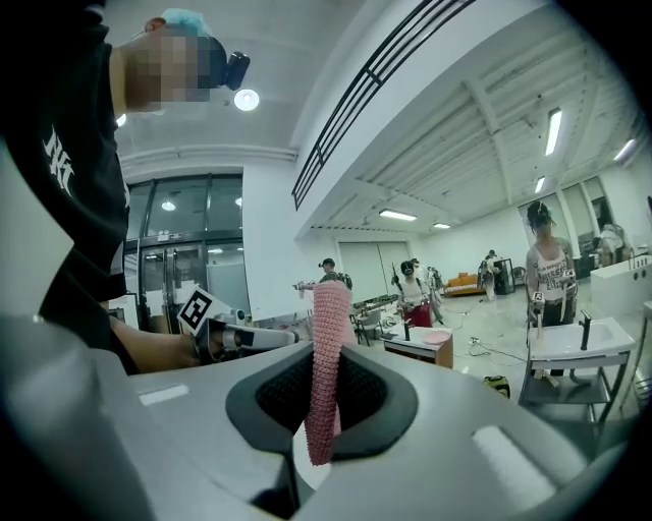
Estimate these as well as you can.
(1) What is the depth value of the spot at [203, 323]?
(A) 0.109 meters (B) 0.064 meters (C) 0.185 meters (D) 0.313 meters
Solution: C
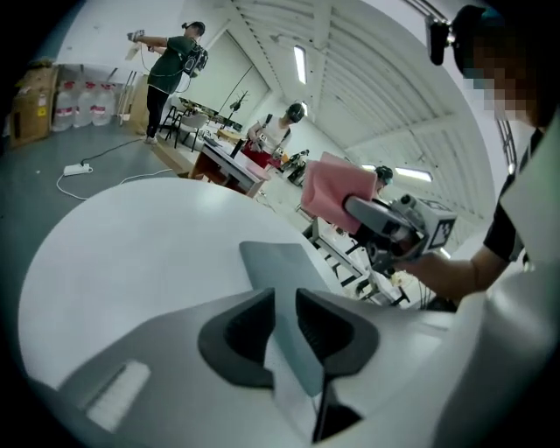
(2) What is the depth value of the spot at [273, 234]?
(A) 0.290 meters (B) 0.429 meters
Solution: A
